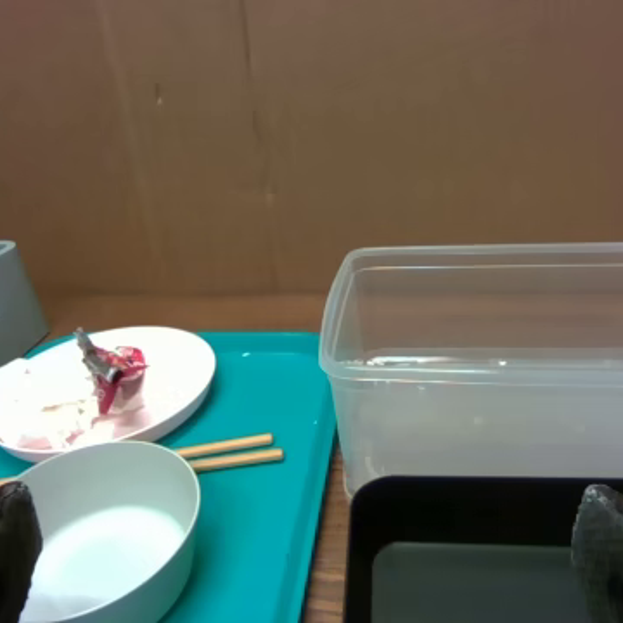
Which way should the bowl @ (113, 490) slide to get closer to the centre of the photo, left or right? right
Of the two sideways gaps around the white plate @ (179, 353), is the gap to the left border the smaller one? yes
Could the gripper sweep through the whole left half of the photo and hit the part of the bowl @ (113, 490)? yes
